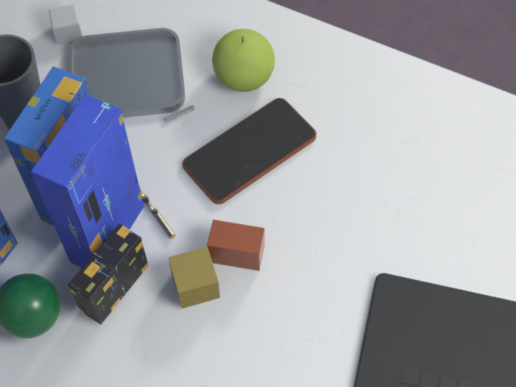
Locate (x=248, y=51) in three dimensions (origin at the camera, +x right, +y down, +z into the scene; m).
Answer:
(-0.011, -0.164, 1.059)

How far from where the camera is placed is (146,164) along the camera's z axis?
1.064m

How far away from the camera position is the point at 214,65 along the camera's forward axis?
3.543 feet

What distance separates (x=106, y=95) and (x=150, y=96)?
5.3 centimetres

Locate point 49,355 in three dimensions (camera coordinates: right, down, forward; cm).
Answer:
(-21.6, 16.7, 95.2)

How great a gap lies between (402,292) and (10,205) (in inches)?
17.57

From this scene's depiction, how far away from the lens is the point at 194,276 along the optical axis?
0.948 meters

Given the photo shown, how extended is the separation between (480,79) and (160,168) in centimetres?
125.8

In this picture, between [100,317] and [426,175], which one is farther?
[426,175]

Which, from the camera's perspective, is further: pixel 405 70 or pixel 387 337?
pixel 405 70

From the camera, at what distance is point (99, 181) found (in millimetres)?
889

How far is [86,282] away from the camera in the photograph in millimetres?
914

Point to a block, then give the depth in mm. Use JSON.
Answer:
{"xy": [236, 244], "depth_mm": 965}

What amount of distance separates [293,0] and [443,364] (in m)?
1.467

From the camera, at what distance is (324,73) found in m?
1.126

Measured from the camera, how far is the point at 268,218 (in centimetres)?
102.9

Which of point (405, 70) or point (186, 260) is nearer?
point (186, 260)

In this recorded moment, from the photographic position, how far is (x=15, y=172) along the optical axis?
41.72 inches
